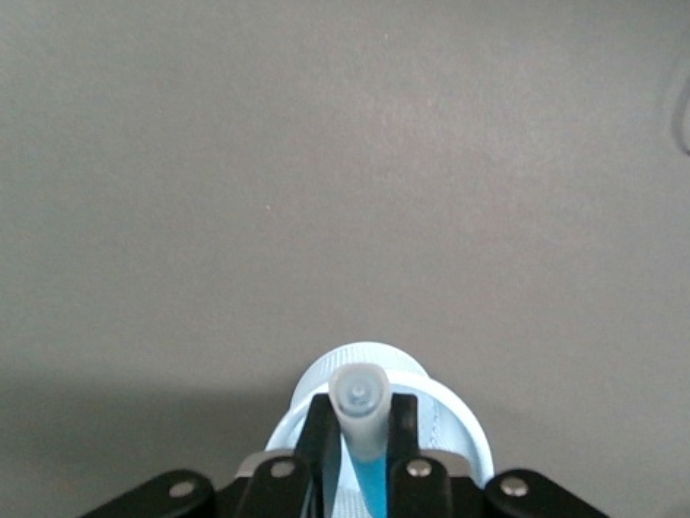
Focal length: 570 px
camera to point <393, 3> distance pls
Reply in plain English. Depth: 31.3 cm.
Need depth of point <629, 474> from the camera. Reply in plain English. Approximately 32.1 cm.
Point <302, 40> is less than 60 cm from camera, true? yes
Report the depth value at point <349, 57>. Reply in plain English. The depth is 31.1 cm.
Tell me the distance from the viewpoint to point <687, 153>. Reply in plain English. It's 32.4 cm away.
